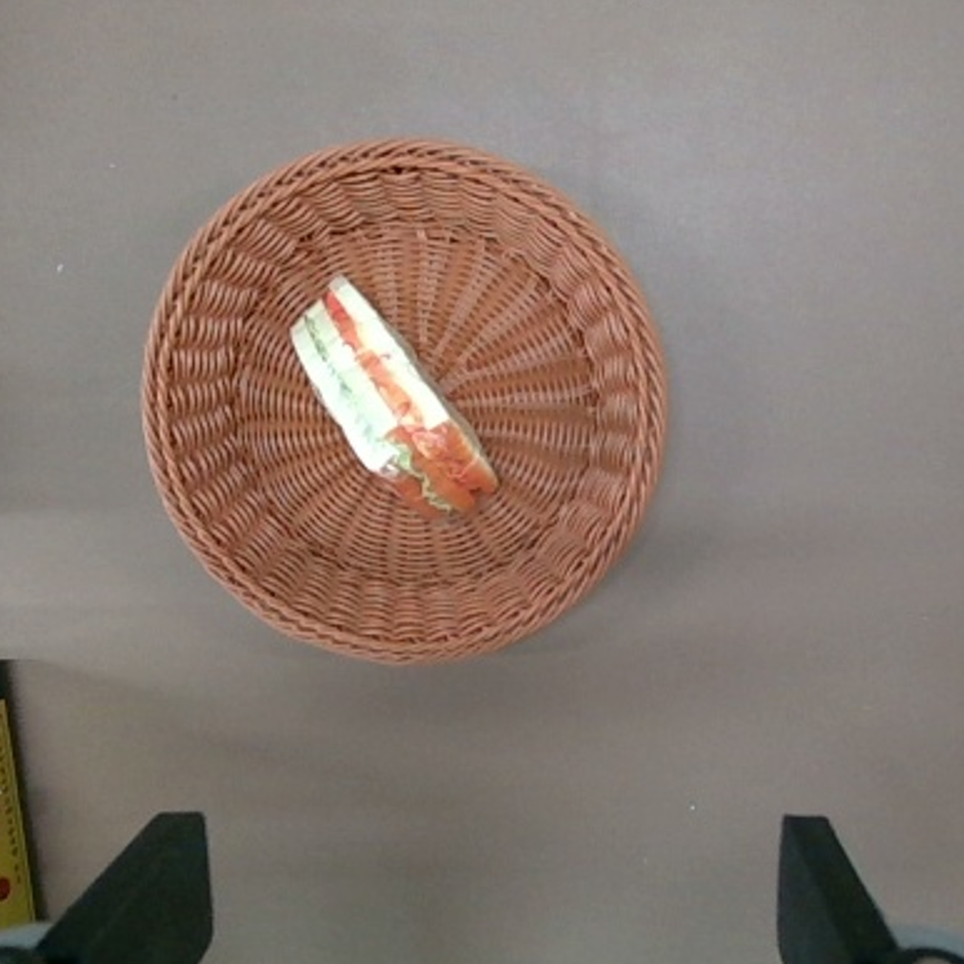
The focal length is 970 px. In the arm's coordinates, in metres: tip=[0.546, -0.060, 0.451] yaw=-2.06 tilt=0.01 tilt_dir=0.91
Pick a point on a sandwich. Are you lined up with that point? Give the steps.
Sandwich: at (395, 398)
Spot straight below the gripper: (555, 488)
Gap right in the image ≈ -0.076 m
Gap up in the image ≈ 0.060 m
Image right, in the arm's axes = (cos(yaw), sin(yaw)) = (cos(-2.06), sin(-2.06)) = (-0.470, -0.883)
Image up, in the arm's axes = (-sin(yaw), cos(yaw)) = (0.883, -0.470)
Move = gap right × image right + gap up × image up = -0.076 × (-0.470, -0.883) + 0.060 × (0.883, -0.470) = (0.089, 0.039) m
Target = tip + move = (0.546, -0.060) + (0.089, 0.039) = (0.635, -0.021) m
Length of the move = √(0.089² + 0.039²) = 0.097 m
Lined up (within 0.02 m)? 0.097 ≥ 0.02, so no
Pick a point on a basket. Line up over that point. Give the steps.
Basket: at (245, 558)
Spot straight below the gripper: (555, 488)
Gap right in the image ≈ -0.182 m
Gap up in the image ≈ -0.035 m
Image right, in the arm's axes = (cos(yaw), sin(yaw)) = (cos(-2.06), sin(-2.06)) = (-0.470, -0.883)
Image up, in the arm's axes = (-sin(yaw), cos(yaw)) = (0.883, -0.470)
Move = gap right × image right + gap up × image up = -0.182 × (-0.470, -0.883) + (-0.035) × (0.883, -0.470) = (0.055, 0.177) m
Target = tip + move = (0.546, -0.060) + (0.055, 0.177) = (0.601, 0.117) m
Length of the move = √(0.055² + 0.177²) = 0.185 m
Lined up before moving (within 0.02 m)? 0.185 ≥ 0.02, so no
